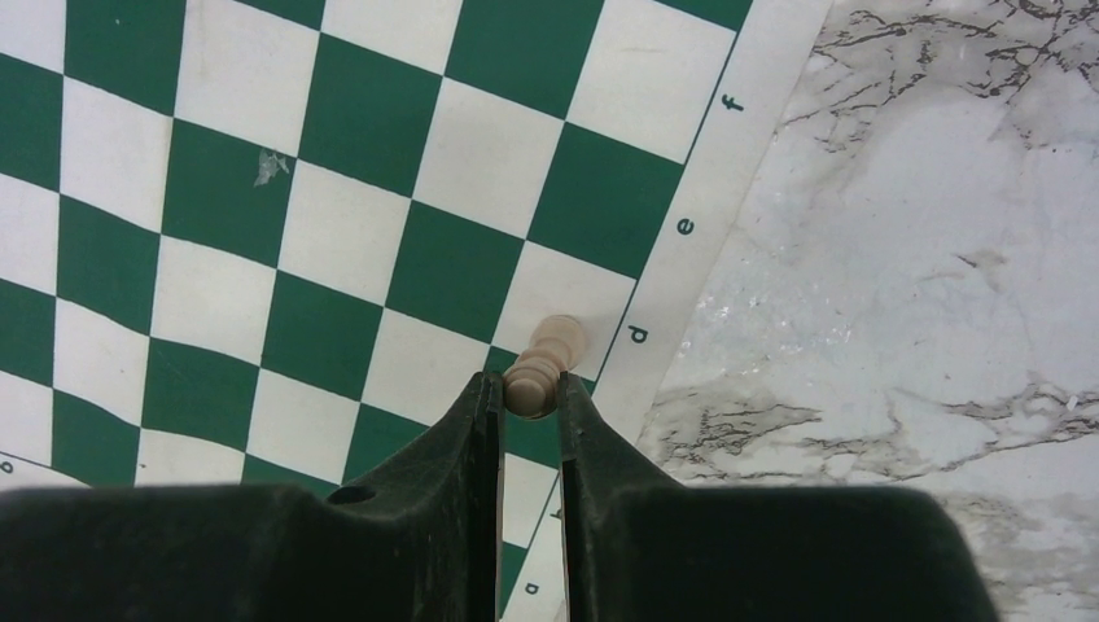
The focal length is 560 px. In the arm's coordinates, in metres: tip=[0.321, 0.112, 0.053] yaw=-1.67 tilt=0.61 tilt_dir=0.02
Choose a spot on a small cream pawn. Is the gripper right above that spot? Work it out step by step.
Small cream pawn: pixel (559, 342)
Going straight down, the gripper lands at: (532, 385)
Gap right in the image ≈ 0.005 m
Gap up in the image ≈ 0.004 m
Image right, in the arm's axes = (cos(yaw), sin(yaw)) = (cos(-1.67), sin(-1.67)) = (-0.099, -0.995)
Image up, in the arm's axes = (-sin(yaw), cos(yaw)) = (0.995, -0.099)
Move = gap right × image right + gap up × image up = 0.005 × (-0.099, -0.995) + 0.004 × (0.995, -0.099) = (0.003, -0.005) m
New position = tip + move = (0.321, 0.112) + (0.003, -0.005) = (0.324, 0.107) m
Distance to move = √(0.003² + (-0.005)²) = 0.006 m
Lined up (within 0.02 m)? 0.006 < 0.02, so yes
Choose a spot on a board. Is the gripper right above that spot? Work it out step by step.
Board: pixel (329, 184)
Going straight down, the gripper lands at: (532, 385)
Gap right in the image ≈ -0.065 m
Gap up in the image ≈ 0.052 m
Image right, in the arm's axes = (cos(yaw), sin(yaw)) = (cos(-1.67), sin(-1.67)) = (-0.099, -0.995)
Image up, in the arm's axes = (-sin(yaw), cos(yaw)) = (0.995, -0.099)
Move = gap right × image right + gap up × image up = -0.065 × (-0.099, -0.995) + 0.052 × (0.995, -0.099) = (0.058, 0.060) m
New position = tip + move = (0.321, 0.112) + (0.058, 0.060) = (0.379, 0.172) m
Distance to move = √(0.058² + 0.060²) = 0.083 m
Lined up (within 0.02 m)? 0.083 ≥ 0.02, so no
